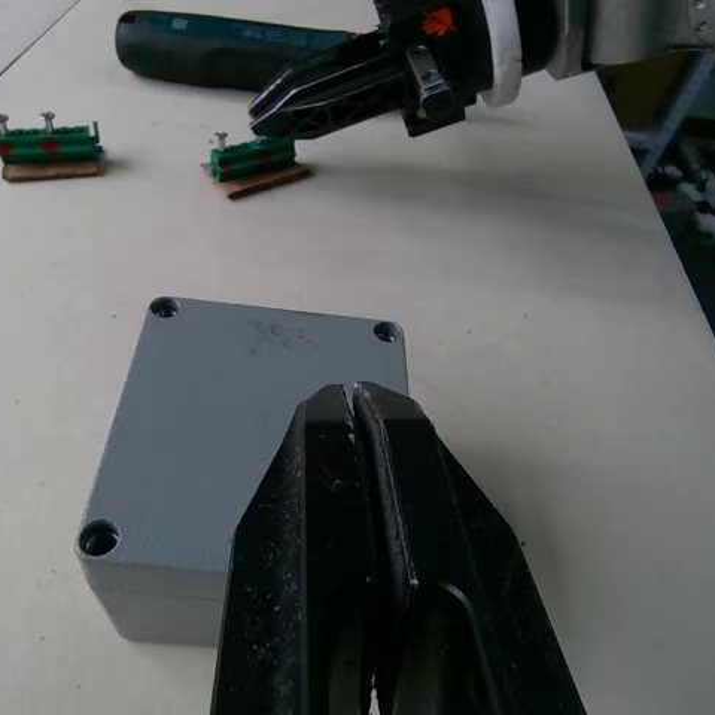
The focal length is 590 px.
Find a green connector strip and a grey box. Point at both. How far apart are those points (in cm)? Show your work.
Green connector strip: at (262, 155), depth ≈ 29.2 cm
Grey box: at (221, 376), depth ≈ 15.1 cm
Difference across the image ≈ 10.5 cm
Depth difference = 29.2 − 15.1 = 14.1 cm
Straight-line distance = √(difference across the image² + depth difference²) = √(10.5² + 14.1²) = 17.6 cm
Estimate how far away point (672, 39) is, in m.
0.229
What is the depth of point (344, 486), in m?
0.067
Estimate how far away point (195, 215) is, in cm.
27.8
